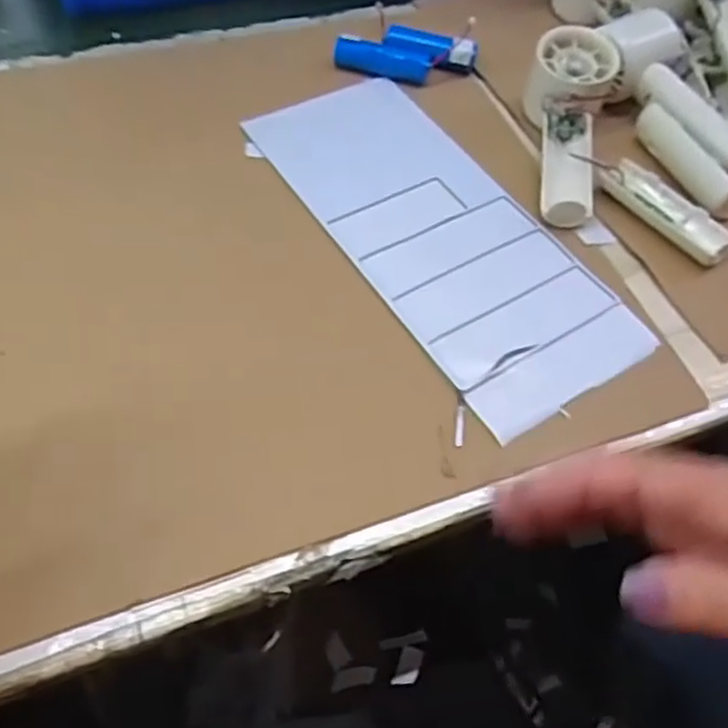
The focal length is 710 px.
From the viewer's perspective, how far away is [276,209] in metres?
0.590

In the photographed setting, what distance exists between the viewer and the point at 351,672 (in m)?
0.489

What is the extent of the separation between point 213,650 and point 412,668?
574mm

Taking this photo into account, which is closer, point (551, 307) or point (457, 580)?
point (551, 307)

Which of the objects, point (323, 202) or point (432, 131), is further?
point (432, 131)

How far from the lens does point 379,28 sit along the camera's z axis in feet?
1.896

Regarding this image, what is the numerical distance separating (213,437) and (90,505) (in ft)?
0.338

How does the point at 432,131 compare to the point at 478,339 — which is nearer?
the point at 478,339

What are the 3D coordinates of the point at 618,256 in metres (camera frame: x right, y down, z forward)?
(0.167, -0.071, 0.462)

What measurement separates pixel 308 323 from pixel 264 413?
8.4cm

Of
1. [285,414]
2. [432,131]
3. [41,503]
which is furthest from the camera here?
[285,414]

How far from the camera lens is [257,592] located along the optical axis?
1.098ft

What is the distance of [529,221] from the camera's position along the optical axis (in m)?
0.470

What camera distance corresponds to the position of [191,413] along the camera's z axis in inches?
21.35

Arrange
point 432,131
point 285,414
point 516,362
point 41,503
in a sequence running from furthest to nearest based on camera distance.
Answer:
point 285,414 > point 432,131 > point 41,503 > point 516,362

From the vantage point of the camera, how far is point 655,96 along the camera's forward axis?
51.7 centimetres

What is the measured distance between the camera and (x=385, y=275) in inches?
17.21

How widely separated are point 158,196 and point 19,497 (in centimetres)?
24.6

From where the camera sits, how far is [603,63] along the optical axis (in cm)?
49.7

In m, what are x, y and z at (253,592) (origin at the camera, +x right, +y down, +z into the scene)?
(-0.052, 0.108, 0.334)

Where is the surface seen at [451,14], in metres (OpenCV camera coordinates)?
(0.091, -0.366, 0.740)

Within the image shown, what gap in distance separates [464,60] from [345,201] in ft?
0.560

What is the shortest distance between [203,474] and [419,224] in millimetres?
247
